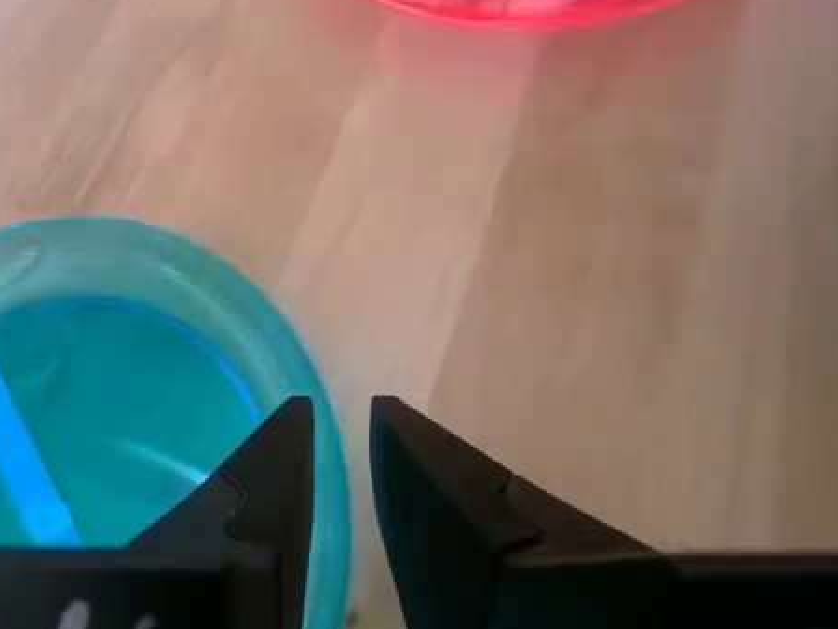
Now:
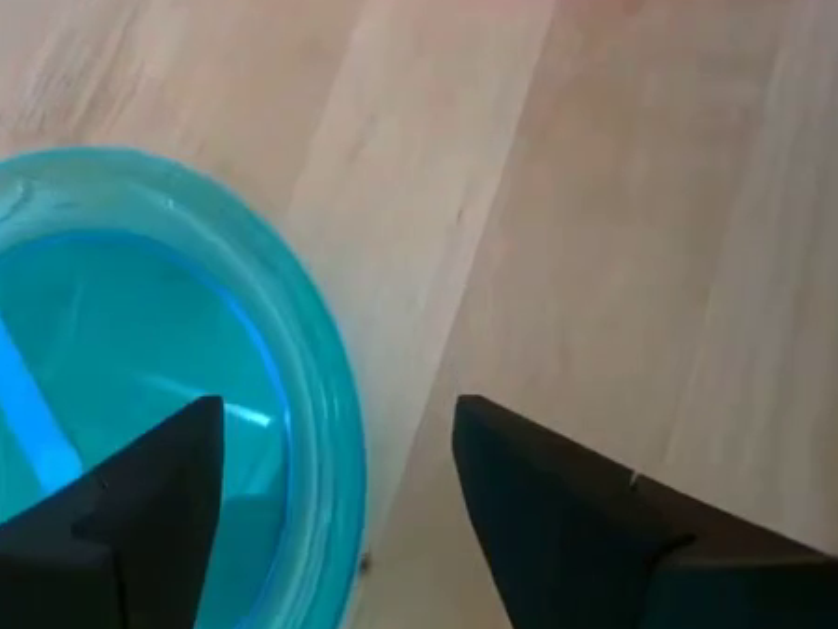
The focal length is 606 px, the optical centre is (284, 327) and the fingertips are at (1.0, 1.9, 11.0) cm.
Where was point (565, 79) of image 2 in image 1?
[533, 168]
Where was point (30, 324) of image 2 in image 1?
[29, 383]
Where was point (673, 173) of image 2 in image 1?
[632, 255]
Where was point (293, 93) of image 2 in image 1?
[288, 175]
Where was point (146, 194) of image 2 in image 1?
[149, 263]
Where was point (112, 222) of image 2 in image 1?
[115, 288]
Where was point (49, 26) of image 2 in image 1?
[61, 108]
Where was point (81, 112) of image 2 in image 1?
[88, 186]
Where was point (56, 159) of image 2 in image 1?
[64, 227]
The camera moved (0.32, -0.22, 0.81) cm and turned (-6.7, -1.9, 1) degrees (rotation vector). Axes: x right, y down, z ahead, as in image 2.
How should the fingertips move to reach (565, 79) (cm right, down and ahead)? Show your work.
In image 1: (533, 168)
Lens distortion: small
With the camera's turn undone = (533, 168) rotated by (6.7, 1.9, -1) degrees = (564, 82)
Shift in y = 82 - 79 = 3 px, too small to triangulate
Estimated depth ~ 14.6 cm
Right of the camera ~ 6.9 cm
Down from the camera ~ -6.1 cm
From the fingertips = (right, down, depth) - fingertips = (6.9, -6.1, 14.6) - (1.0, 1.9, 11.0) = (5.9, -8.0, 3.6) cm
Between the fingers? no
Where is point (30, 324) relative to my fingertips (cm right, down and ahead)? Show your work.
In image 1: (29, 383)
Lens distortion: small
With the camera's turn undone = (29, 383) rotated by (6.7, 1.9, -1) degrees = (54, 316)
Shift in x = 54 - 30 = 24 px
Pixels from centre = 54 - 284 = -230 px
Depth = (focal length * move right - pixels from centre * move ahead) / shift = (606 * 0.32 - (-230) * 0.81) / 24 = (193.92 - (-186.3)) / 24 = 380.22 / 24 = 15.8 cm
Right of the camera = (x - centre x) * depth / focal length = (30 - 284) * 15.8 / 606 = -6.6 cm
Down from the camera = (y - centre y) * depth / focal length = (324 - 327) * 15.8 / 606 = -0.1 cm
From the fingertips = (right, down, depth) - fingertips = (-6.6, -0.1, 15.8) - (1.0, 1.9, 11.0) = (-7.6, -2.0, 4.8) cm
Between the fingers? no
